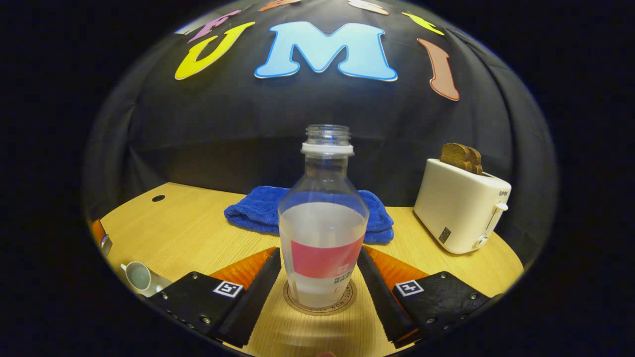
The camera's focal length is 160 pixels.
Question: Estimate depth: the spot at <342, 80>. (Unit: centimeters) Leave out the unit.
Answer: 28.3

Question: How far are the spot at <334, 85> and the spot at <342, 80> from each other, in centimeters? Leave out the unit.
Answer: 2.6

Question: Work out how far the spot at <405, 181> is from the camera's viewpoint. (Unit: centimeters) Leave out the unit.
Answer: 36.4

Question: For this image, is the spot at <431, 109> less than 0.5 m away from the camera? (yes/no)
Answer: yes

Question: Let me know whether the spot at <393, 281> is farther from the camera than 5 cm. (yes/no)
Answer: yes

